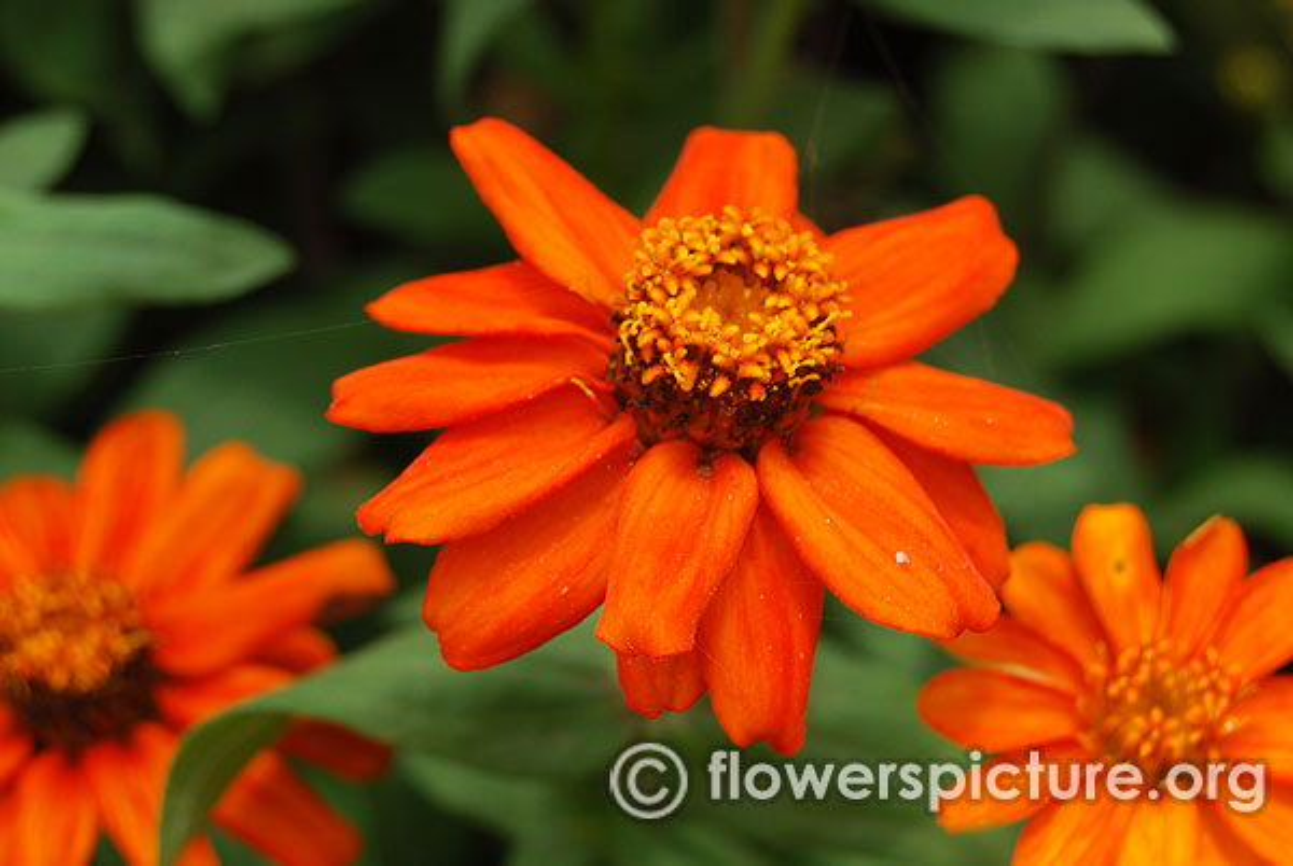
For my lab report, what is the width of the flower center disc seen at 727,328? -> approx. 0.7 inches
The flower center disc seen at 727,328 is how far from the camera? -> approx. 6.7 inches
